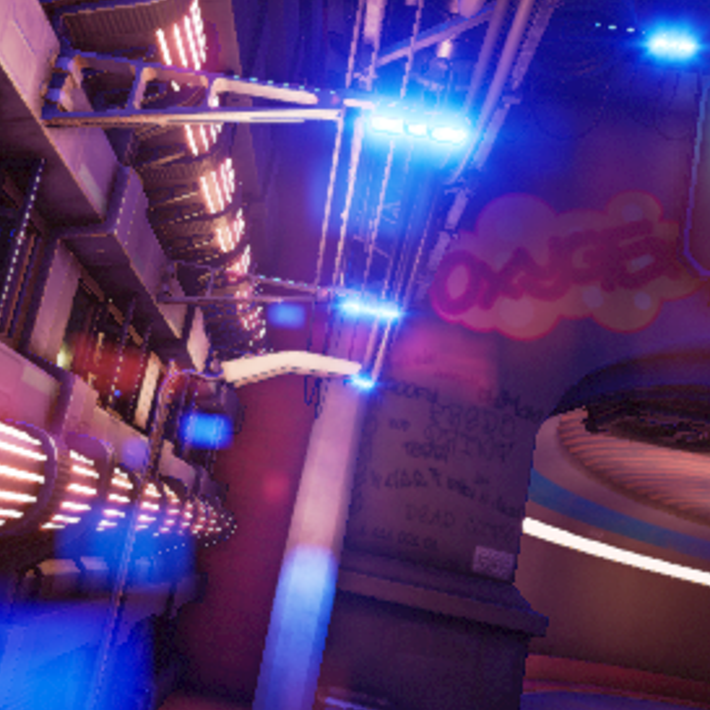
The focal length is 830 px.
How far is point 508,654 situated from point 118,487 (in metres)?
14.0

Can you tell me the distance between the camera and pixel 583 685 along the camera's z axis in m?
50.4

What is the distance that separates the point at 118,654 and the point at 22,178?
11.6 metres

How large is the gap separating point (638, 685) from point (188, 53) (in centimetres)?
5583

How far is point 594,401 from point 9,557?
71.7ft

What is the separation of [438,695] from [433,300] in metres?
9.73

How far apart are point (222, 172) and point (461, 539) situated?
1284 centimetres

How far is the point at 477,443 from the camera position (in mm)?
21531

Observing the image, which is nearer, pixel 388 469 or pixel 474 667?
pixel 474 667

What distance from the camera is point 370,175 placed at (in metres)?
13.7

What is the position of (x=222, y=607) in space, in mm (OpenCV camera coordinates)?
(-3691, 6842, 22181)

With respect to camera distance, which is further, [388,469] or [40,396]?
[388,469]

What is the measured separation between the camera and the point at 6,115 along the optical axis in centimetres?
606

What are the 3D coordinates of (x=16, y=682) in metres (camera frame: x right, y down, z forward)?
(-3.35, 3.23, 7.81)

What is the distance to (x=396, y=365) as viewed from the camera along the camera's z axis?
21862mm

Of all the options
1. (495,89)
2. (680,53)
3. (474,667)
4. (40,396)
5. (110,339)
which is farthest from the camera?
(680,53)

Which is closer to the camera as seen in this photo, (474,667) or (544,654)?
(474,667)

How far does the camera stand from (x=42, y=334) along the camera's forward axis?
822 cm

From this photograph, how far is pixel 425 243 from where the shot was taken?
1418 centimetres

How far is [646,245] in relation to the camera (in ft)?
75.3

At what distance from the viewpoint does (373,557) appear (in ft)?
67.7

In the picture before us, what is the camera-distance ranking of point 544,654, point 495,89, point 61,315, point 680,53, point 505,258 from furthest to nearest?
point 544,654 > point 680,53 > point 505,258 > point 61,315 > point 495,89

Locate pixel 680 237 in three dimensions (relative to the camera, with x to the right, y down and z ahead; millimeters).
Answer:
(8118, -2976, 22544)
